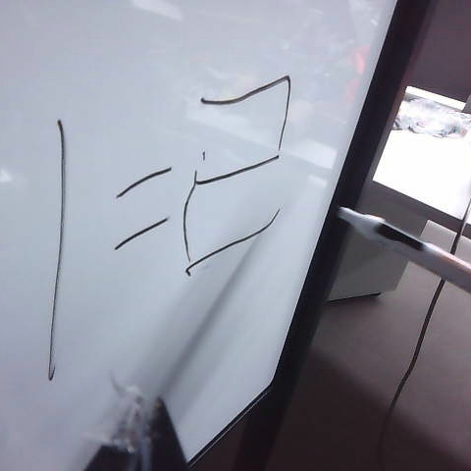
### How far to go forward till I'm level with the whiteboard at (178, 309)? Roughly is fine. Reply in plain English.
Looking down the gripper's axis, the fingertips are behind the whiteboard at (178, 309) by 16 cm.

